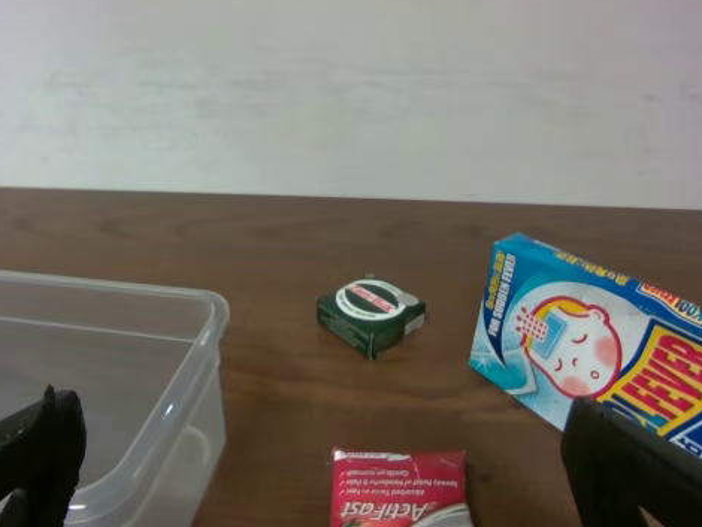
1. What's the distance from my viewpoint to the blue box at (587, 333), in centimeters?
27.1
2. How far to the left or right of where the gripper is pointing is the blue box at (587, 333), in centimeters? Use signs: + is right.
+14.8
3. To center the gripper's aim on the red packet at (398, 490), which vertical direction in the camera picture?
down
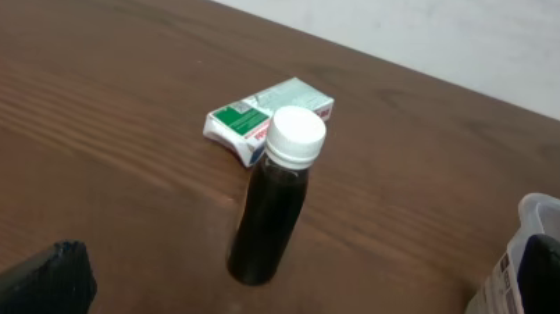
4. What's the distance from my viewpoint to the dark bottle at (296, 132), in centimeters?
23.0
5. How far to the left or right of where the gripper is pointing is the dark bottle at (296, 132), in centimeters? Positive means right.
+0.1
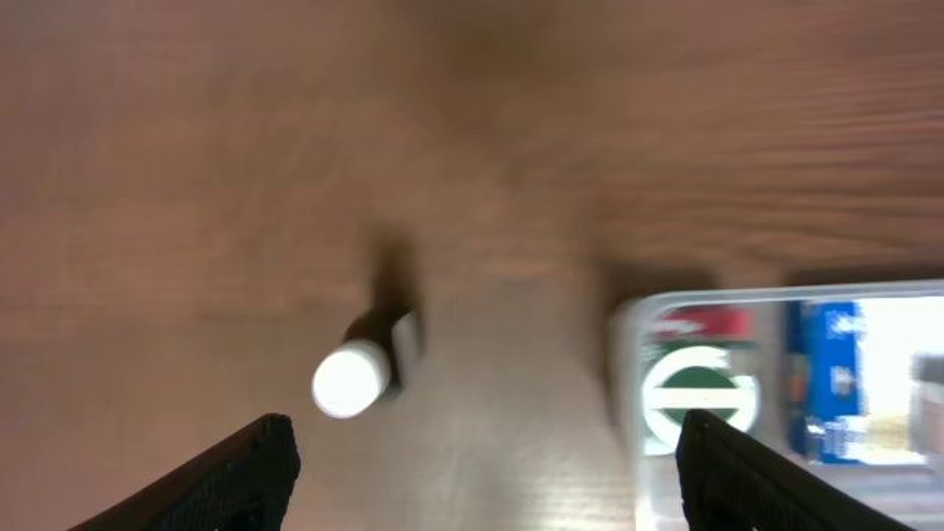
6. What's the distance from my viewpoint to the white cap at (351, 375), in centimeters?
22.3
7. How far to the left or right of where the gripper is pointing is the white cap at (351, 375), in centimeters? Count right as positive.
-5.7
